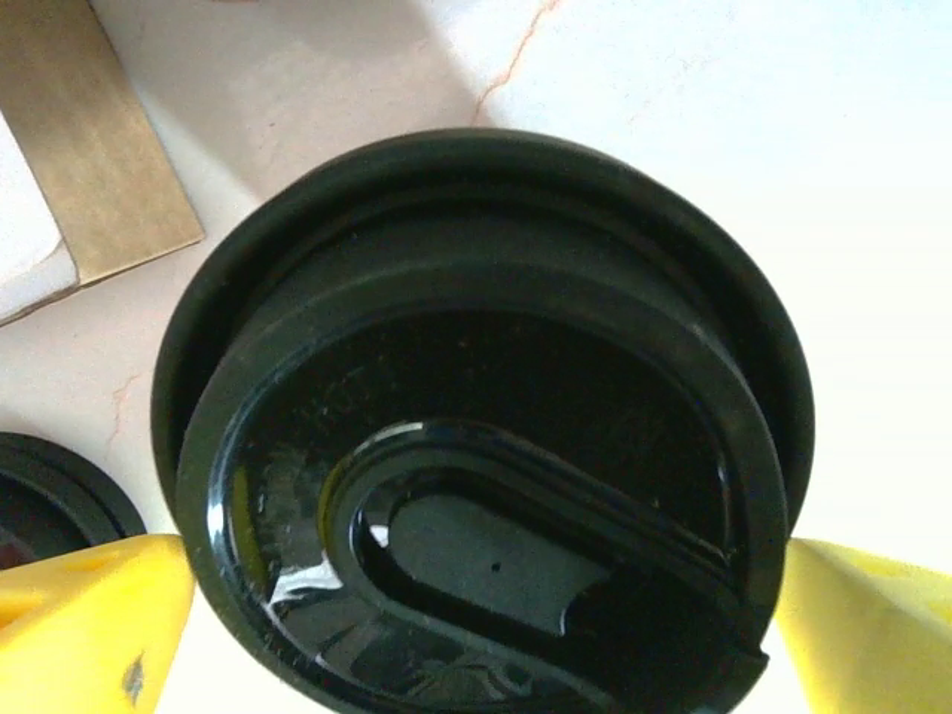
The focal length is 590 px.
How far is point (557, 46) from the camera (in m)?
0.16
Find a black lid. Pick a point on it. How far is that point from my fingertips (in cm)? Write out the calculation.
Where the fingertips would meet: at (481, 566), depth ≈ 9.4 cm
Black lid: at (484, 408), depth ≈ 6.2 cm
Forward = object depth − fingertip depth = 6.2 − 9.4 = -3.2 cm
Right of the fingertips ≈ 0.0 cm
Down from the fingertips ≈ -2.8 cm
Distance = √(forward² + right² + down²) = √((-3.2)² + 0.0² + (-2.8)²) = 4.3 cm
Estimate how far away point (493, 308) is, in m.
0.06
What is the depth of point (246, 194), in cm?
17.4
